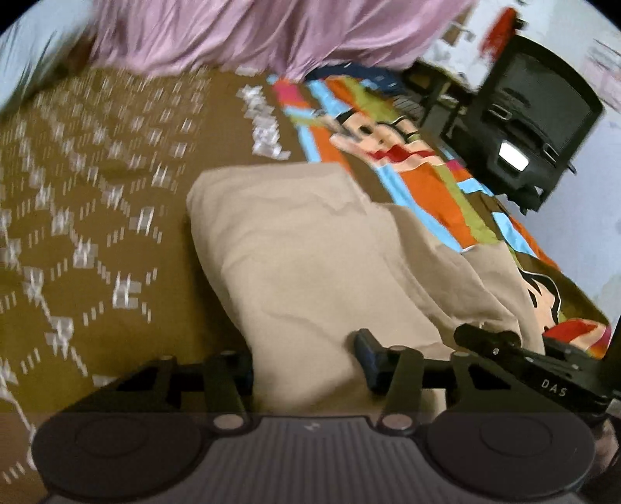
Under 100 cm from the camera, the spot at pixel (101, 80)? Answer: Yes.
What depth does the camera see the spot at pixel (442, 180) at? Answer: Around 61.1 cm.
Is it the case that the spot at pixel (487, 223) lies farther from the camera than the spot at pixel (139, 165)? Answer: Yes.
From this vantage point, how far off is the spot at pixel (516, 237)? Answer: Around 56.6 cm.
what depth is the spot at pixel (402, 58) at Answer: Around 115.6 cm.
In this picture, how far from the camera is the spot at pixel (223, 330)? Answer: Around 24.2 cm.
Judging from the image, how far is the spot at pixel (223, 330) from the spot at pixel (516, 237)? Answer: Around 66.7 cm.
